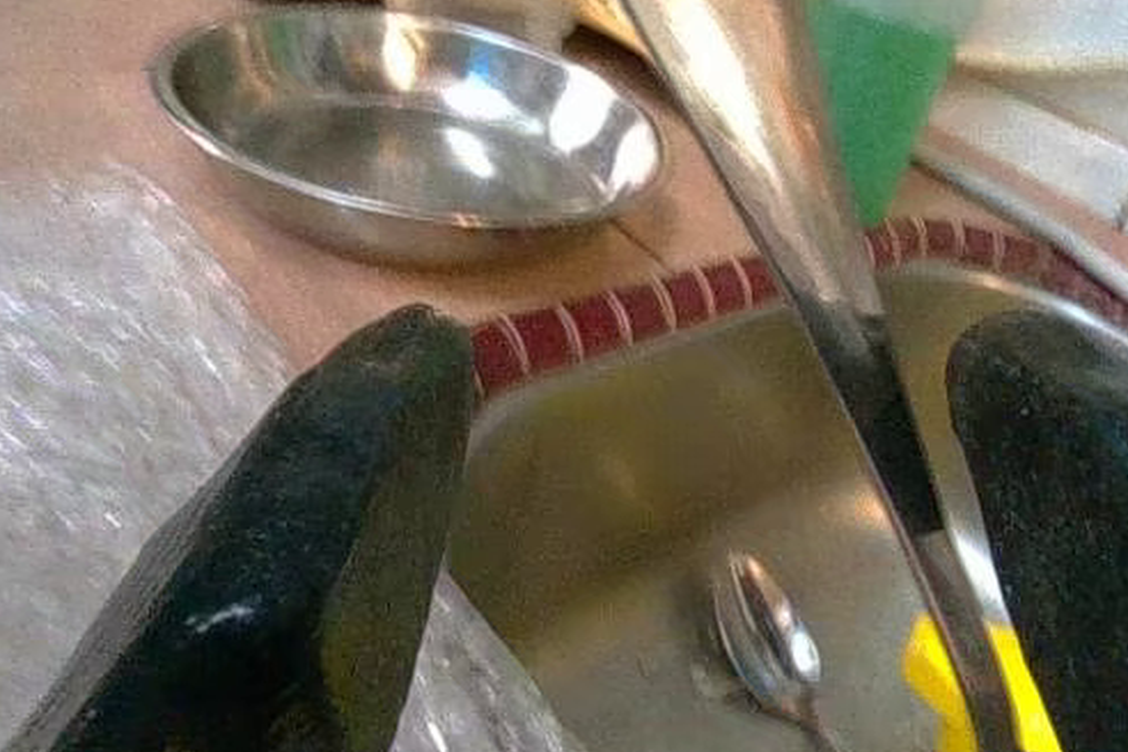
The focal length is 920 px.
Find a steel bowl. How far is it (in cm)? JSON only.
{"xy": [434, 143], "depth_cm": 33.9}
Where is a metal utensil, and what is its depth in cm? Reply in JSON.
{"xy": [769, 647], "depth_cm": 36.1}
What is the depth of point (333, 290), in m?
0.25
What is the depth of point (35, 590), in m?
0.14
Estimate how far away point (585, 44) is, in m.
0.46
